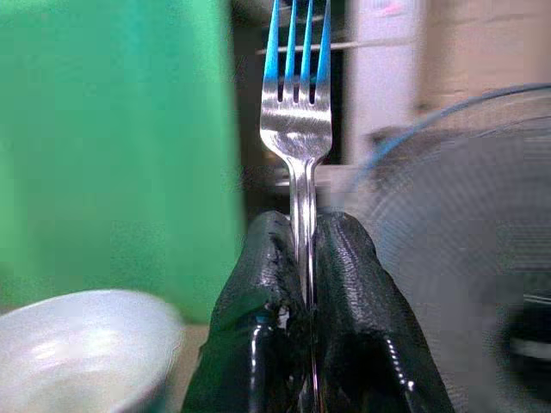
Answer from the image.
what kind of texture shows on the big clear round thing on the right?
it has fine curved lines running around it, like closely spaced ridges or rings.
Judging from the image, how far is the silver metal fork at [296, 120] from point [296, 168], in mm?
The straight-line distance between the silver metal fork at [296, 120] and point [296, 168] is 20 mm.
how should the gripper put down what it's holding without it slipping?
keep a steady pinch on the fork's handle and lower it slowly, only letting go once it's resting on something.
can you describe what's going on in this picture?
a black gripper is holding a silver fork upright in the middle of the view. there's a big green surface behind it on the left with a white bowl below, and a large clear round object on the right. the background is blurry, with some pale and dark areas.
